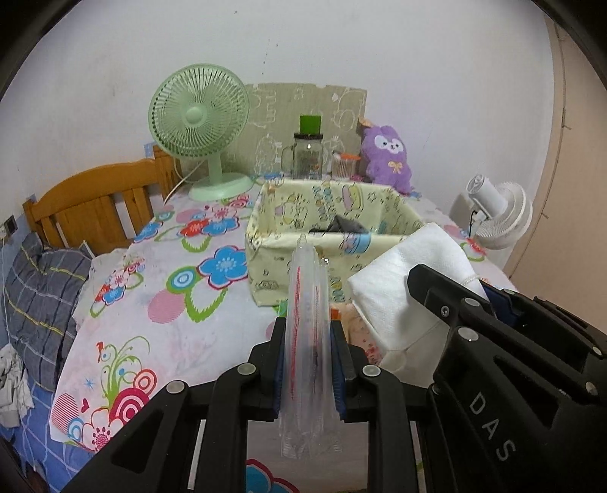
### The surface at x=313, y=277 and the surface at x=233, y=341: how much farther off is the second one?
about 4.6 inches

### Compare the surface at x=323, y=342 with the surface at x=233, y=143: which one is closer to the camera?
the surface at x=323, y=342

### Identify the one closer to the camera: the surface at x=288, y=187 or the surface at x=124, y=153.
the surface at x=288, y=187

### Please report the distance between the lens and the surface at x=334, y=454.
about 5.6 inches

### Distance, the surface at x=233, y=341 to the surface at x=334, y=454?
about 5.9 inches

